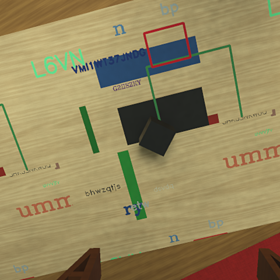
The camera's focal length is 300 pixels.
Taking depth into account, what's the distance between the cube near (157, 136) and the point at (248, 93)? In inches, please. Digits only. 5.1
Tell me the distance between the camera and the point at (248, 93). In inches, please. Digits only. 14.7
How far from the camera would you say the cube near (157, 136) is? In inches, please. Digits only. 14.0
